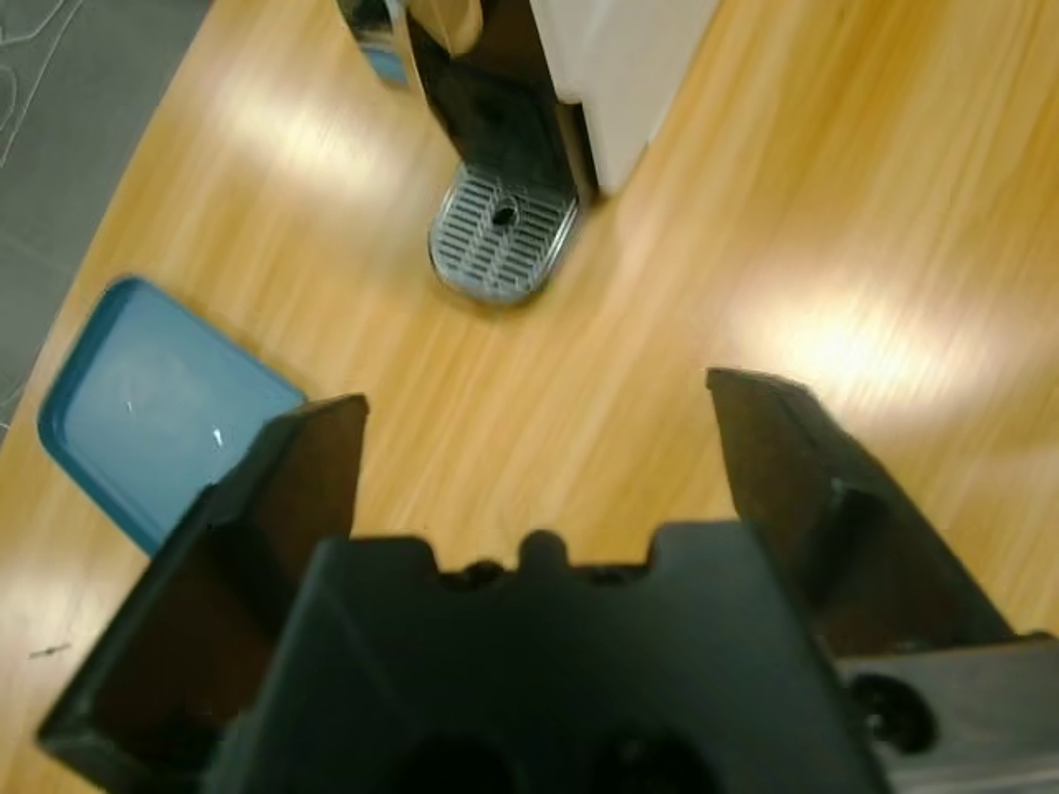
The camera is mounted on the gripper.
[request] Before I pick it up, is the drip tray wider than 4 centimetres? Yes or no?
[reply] Yes.
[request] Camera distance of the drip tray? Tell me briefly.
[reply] Maybe 30.5 centimetres.
